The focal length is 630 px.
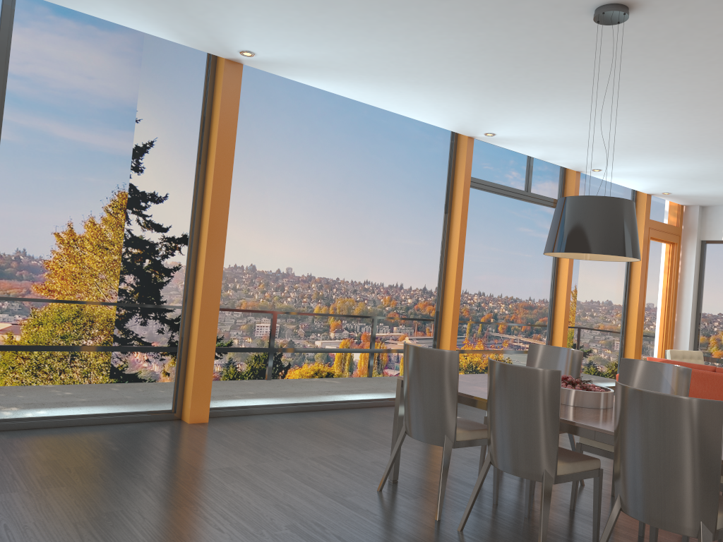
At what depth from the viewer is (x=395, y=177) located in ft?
22.6

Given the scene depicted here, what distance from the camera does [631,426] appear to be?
275 cm

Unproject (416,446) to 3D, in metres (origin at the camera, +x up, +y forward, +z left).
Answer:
(-1.52, 5.24, -0.46)

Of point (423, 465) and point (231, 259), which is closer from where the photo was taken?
point (423, 465)

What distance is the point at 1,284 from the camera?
4.59m

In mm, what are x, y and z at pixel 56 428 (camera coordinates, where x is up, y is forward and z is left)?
(-1247, 4782, 2332)

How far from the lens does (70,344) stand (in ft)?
16.0

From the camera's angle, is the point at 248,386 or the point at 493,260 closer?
the point at 248,386

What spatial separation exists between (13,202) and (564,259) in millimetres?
6768

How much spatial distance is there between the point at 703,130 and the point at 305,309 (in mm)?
4346

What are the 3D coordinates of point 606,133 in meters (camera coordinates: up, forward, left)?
(1.41, 6.65, -2.60)

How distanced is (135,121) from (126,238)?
0.97 m

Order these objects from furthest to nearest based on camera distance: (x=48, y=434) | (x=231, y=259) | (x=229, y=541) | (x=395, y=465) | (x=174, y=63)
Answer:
(x=231, y=259) > (x=174, y=63) > (x=48, y=434) > (x=395, y=465) > (x=229, y=541)

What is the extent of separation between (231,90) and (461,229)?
3.15m

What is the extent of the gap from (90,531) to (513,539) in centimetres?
218

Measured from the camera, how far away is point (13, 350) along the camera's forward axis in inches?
183

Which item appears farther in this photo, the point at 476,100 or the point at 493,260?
the point at 493,260

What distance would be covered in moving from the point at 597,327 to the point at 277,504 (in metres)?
7.16

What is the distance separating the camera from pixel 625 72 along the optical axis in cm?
489

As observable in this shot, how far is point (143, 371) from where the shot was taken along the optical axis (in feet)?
17.2

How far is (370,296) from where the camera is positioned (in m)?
6.74

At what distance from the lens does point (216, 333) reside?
17.8ft

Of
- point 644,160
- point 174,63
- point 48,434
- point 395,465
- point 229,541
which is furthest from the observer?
point 644,160
